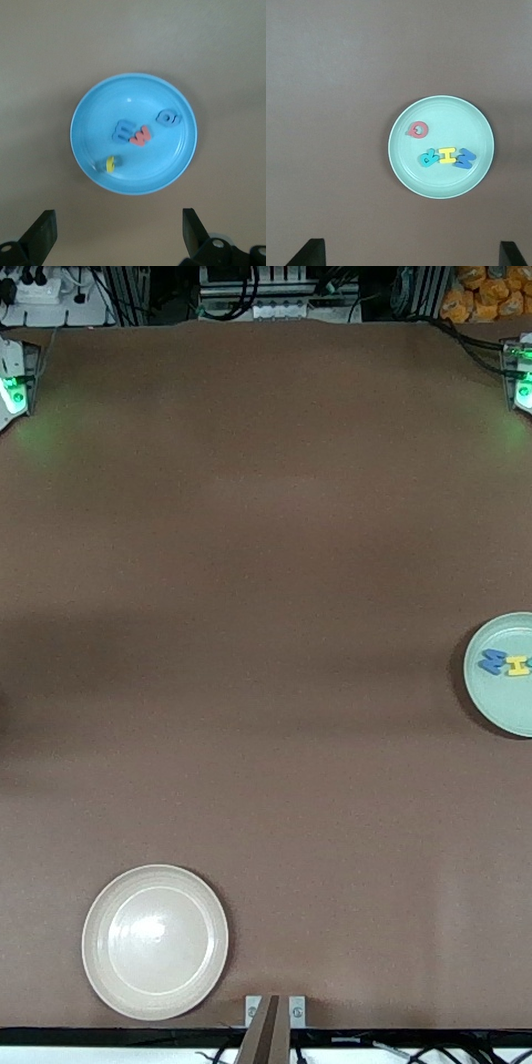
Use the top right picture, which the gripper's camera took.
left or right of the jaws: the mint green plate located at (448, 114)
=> Right
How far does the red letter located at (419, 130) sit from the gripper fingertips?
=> 41.2cm
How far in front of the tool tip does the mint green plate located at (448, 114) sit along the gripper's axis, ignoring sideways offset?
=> 40.9cm
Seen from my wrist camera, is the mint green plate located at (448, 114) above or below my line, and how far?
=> Up 8.3cm
